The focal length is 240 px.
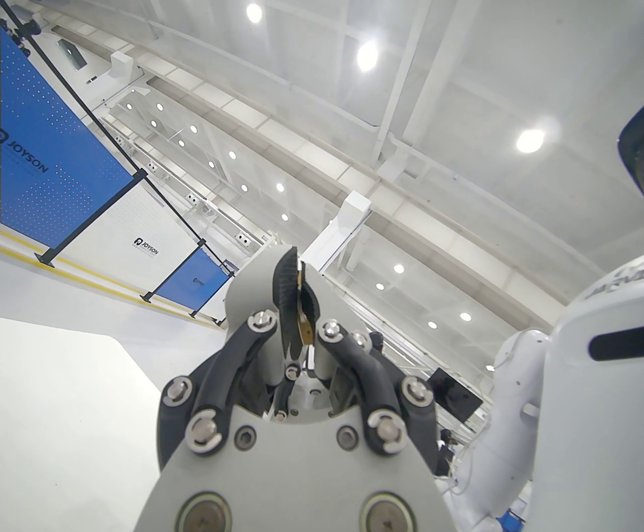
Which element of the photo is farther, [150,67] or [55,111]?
[150,67]

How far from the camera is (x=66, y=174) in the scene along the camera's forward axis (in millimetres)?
1585

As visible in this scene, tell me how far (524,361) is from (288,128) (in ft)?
21.658

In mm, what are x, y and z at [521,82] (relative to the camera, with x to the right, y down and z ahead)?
(2567, -2201, 2570)

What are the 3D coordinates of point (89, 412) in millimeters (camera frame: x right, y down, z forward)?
(-342, 228, 354)

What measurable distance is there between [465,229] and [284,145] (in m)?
4.457

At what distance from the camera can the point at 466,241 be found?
479.0 cm

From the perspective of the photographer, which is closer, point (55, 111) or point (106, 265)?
point (55, 111)

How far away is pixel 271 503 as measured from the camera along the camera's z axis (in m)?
0.053

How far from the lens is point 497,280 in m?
4.555

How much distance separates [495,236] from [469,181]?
1348 millimetres

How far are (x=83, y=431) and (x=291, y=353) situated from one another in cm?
41.5

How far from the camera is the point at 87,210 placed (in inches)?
72.15

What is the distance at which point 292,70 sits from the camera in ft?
15.997

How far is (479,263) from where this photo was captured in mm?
4668

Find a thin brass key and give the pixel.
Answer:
(303, 328)

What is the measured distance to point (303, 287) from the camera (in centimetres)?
12.4
